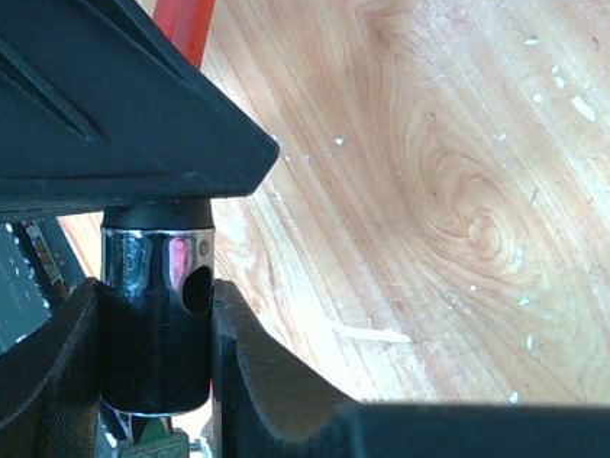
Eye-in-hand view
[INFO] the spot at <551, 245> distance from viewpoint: 22.3 centimeters.
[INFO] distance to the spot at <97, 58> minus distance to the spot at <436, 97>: -11.8 centimeters.
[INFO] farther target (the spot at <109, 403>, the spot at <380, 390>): The spot at <380, 390>.
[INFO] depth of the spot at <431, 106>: 22.8 centimeters.
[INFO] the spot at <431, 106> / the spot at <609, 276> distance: 7.8 centimeters.
